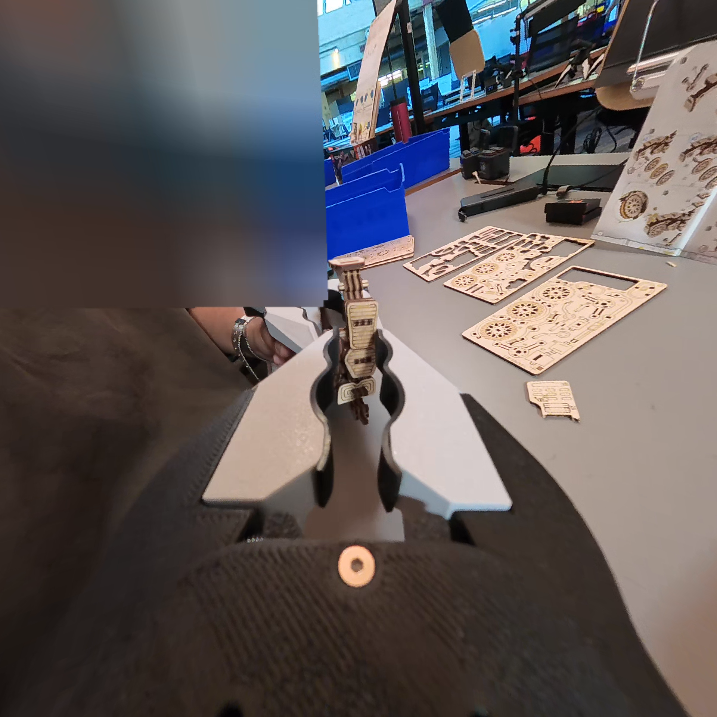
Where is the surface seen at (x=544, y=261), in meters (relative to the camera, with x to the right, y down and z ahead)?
(0.231, -0.120, 0.374)

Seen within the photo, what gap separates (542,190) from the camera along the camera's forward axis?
539 millimetres

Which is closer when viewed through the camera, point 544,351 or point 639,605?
point 639,605

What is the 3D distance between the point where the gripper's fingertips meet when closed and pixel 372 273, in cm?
39.4

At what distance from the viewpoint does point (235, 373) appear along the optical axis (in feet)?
1.13

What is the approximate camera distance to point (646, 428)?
0.19 metres

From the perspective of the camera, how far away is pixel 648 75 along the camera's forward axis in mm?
313

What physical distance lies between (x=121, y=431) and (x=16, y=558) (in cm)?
8.6

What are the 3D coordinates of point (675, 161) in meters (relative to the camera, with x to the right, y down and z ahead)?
(0.307, -0.191, 0.291)

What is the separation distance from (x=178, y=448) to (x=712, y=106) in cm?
53.9

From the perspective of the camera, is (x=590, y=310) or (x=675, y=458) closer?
(x=675, y=458)

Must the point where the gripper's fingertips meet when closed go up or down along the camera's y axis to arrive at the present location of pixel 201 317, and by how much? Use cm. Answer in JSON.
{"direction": "up", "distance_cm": 3.6}

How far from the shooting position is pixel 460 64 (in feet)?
7.43

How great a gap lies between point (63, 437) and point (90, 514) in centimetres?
4.7

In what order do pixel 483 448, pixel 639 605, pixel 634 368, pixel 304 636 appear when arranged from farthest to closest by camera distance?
pixel 634 368 > pixel 639 605 > pixel 483 448 > pixel 304 636

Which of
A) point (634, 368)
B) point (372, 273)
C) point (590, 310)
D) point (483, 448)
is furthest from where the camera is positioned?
point (372, 273)

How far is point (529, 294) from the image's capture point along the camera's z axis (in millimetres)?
335

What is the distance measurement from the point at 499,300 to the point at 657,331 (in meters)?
0.14

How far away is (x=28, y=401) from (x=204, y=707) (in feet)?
0.68

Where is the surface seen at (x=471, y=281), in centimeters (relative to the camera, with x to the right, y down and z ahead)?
(14.8, -10.1, 39.6)

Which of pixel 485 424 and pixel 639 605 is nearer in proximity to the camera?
pixel 485 424

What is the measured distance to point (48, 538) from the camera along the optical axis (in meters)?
0.15

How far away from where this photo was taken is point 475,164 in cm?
76.2

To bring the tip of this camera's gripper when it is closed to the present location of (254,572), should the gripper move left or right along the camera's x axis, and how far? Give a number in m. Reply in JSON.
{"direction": "left", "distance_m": 0.017}

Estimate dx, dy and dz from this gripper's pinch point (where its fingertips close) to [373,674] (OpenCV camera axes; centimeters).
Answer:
(0.2, 5.6, -11.3)

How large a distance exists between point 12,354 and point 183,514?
0.19 metres

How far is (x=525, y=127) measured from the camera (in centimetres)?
211.5
